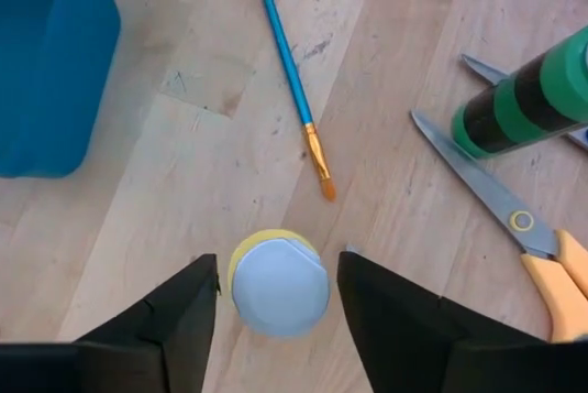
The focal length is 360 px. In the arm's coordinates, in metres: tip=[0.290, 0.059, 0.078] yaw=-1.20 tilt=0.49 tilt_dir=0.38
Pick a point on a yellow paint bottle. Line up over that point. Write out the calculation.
Yellow paint bottle: at (275, 283)
Going straight down, the gripper lands at: (275, 263)
Gap right in the picture: about -0.001 m
Gap up in the picture: about -0.005 m
Picture right, in the arm's axes = (cos(yaw), sin(yaw)) = (cos(-1.20), sin(-1.20)) = (0.362, -0.932)
Picture up, in the arm's axes = (-sin(yaw), cos(yaw)) = (0.932, 0.362)
Move = gap right * picture right + gap up * picture up = -0.001 * (0.362, -0.932) + (-0.005) * (0.932, 0.362) = (-0.005, -0.001) m
Target = tip + move = (0.290, 0.059) + (-0.005, -0.001) = (0.285, 0.058) m
Distance to move = sqrt((-0.005)^2 + (-0.001)^2) = 0.005 m
Lined up to begin with (within 0.02 m)? 0.005 < 0.02, so yes
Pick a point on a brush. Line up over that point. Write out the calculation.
Brush: at (297, 94)
Going straight down, the gripper lands at: (275, 263)
Gap right in the picture: about 0.020 m
Gap up in the picture: about 0.089 m
Picture right, in the arm's axes = (cos(yaw), sin(yaw)) = (cos(-1.20), sin(-1.20)) = (0.362, -0.932)
Picture up, in the arm's axes = (-sin(yaw), cos(yaw)) = (0.932, 0.362)
Move = gap right * picture right + gap up * picture up = 0.020 * (0.362, -0.932) + 0.089 * (0.932, 0.362) = (0.090, 0.014) m
Target = tip + move = (0.290, 0.059) + (0.090, 0.014) = (0.380, 0.073) m
Distance to move = sqrt(0.090^2 + 0.014^2) = 0.091 m
Lined up to begin with (within 0.02 m)? 0.091 >= 0.02, so no
